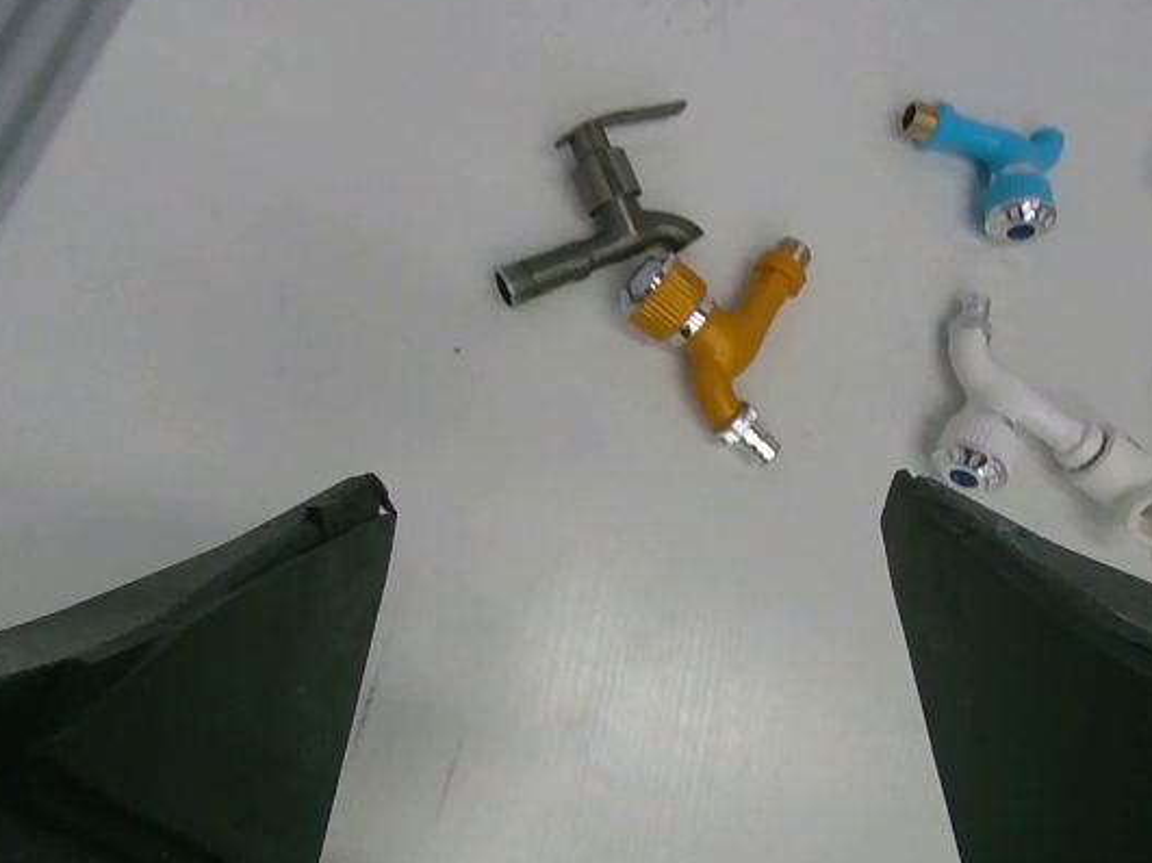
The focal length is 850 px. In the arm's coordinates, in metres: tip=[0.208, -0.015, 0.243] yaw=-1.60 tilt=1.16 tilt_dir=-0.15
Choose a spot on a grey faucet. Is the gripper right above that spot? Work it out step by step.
Grey faucet: pixel (632, 230)
Spot straight below the gripper: (500, 571)
Error right in the image ≈ 0.055 m
Error up in the image ≈ 0.161 m
Image right, in the arm's axes = (cos(yaw), sin(yaw)) = (cos(-1.60), sin(-1.60)) = (-0.029, -1.000)
Image up, in the arm's axes = (-sin(yaw), cos(yaw)) = (1.000, -0.029)
Move = error right * image right + error up * image up = 0.055 * (-0.029, -1.000) + 0.161 * (1.000, -0.029) = (0.159, -0.060) m
Target = tip + move = (0.208, -0.015) + (0.159, -0.060) = (0.367, -0.075) m
Length of the move = sqrt(0.159^2 + (-0.060)^2) = 0.170 m
Lined up (within 0.02 m)? 0.170 >= 0.02, so no
